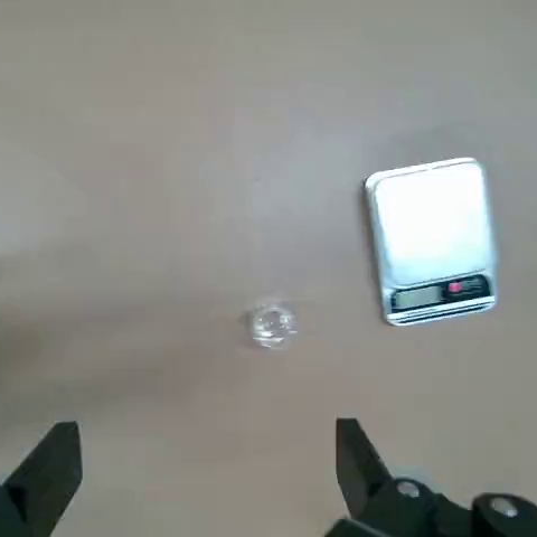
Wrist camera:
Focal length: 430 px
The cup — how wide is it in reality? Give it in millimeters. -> 62 mm
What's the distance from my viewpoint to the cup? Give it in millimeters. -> 584 mm
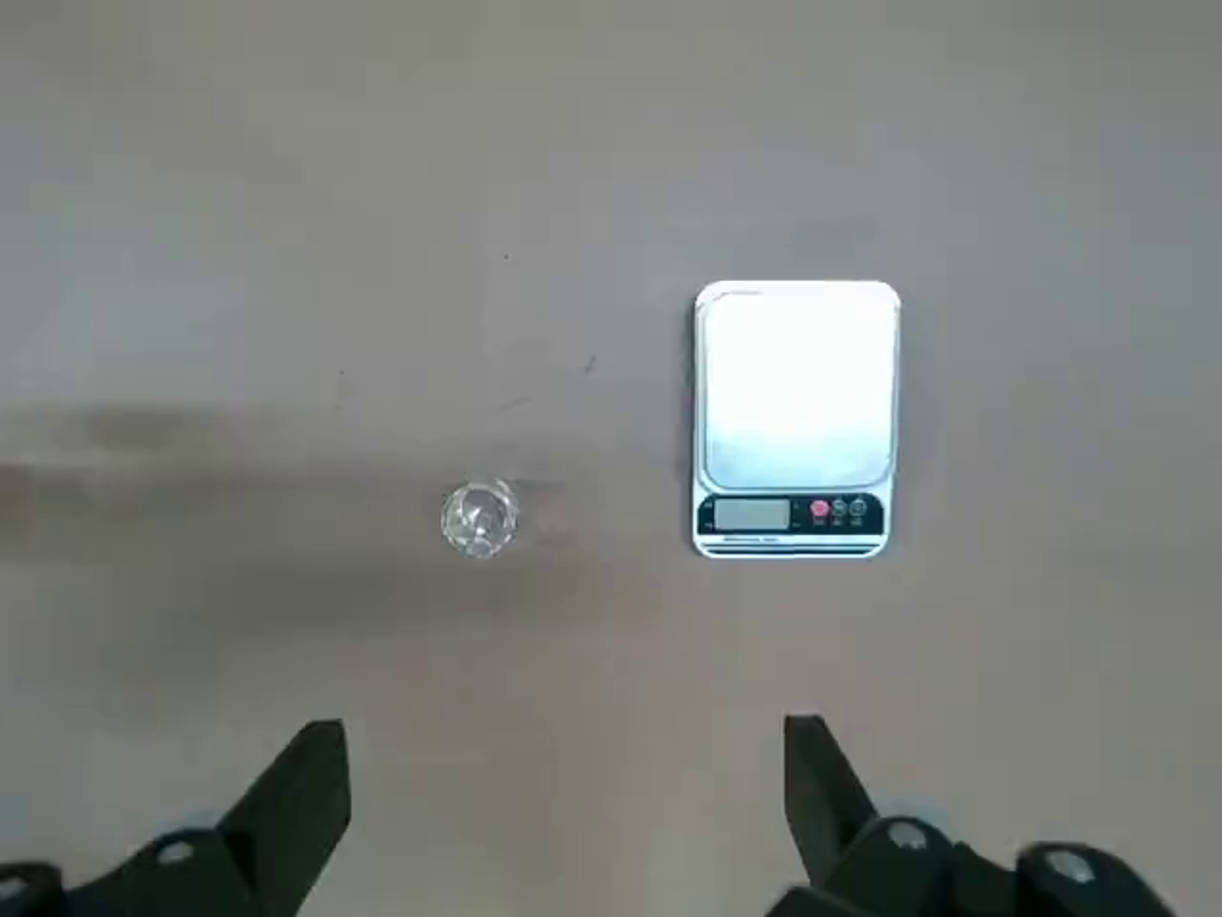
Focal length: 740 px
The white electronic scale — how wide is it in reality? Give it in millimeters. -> 146 mm
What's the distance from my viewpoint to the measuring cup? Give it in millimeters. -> 569 mm
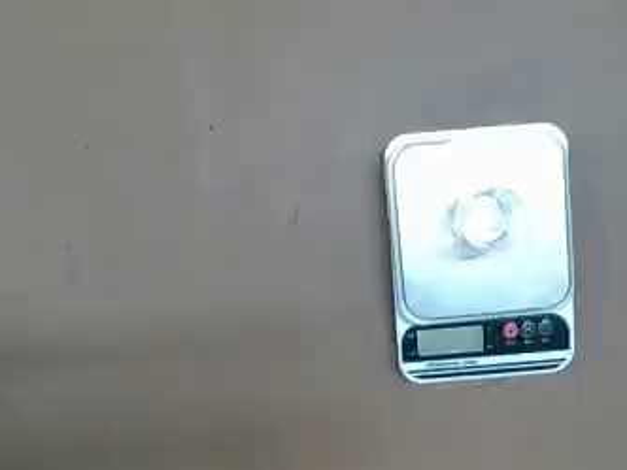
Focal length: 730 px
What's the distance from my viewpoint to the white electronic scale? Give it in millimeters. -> 608 mm
